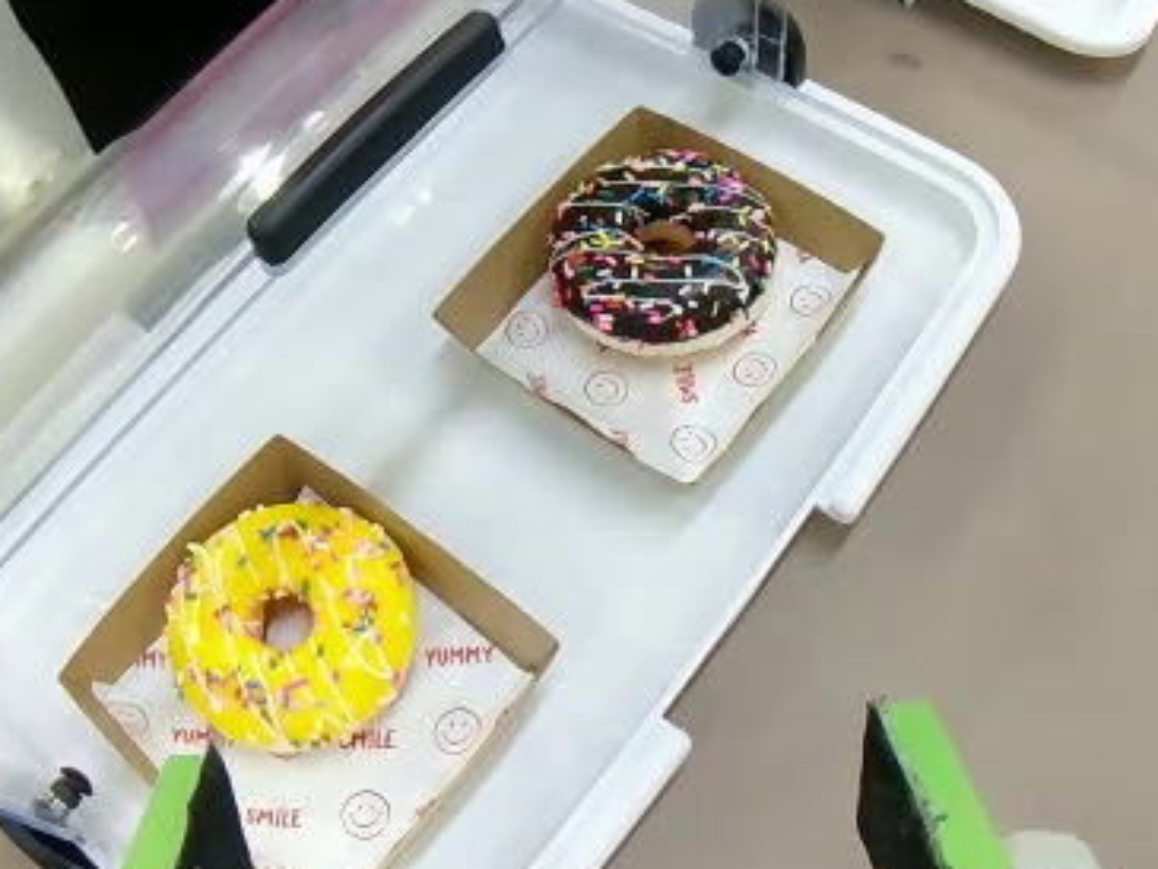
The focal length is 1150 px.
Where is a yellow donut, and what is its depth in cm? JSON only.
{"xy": [331, 559], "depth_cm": 40.8}
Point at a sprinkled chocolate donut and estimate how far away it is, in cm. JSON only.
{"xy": [661, 242], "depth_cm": 45.6}
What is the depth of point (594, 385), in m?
0.45
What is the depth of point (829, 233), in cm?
46.8
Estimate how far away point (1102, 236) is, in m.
0.48
